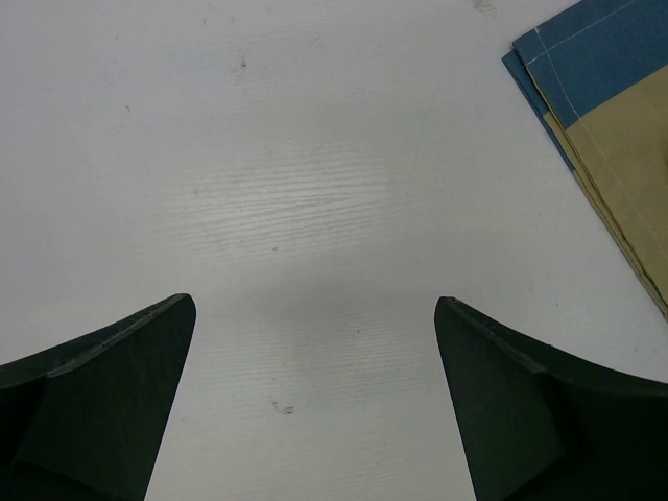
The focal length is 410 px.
Find the depth of point 552,65.
31.4cm

Between point 528,81 and point 54,444, what's the distance?
35.9cm

Taking point 54,444 as the closer one, how much farther is point 571,184?
24.6cm

